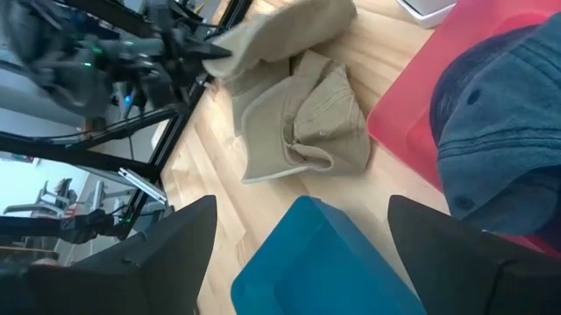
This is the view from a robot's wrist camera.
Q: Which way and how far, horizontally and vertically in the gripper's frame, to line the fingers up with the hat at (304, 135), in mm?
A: right 26 mm and down 52 mm
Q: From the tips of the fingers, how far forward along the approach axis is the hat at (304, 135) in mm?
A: 290 mm
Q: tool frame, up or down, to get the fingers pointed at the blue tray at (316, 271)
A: down
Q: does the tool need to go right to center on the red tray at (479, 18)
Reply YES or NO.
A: YES
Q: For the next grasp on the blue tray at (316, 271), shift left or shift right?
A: right
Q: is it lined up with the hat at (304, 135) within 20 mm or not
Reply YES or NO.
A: NO
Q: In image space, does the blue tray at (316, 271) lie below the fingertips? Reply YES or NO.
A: YES
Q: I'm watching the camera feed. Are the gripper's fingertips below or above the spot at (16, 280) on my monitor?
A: above
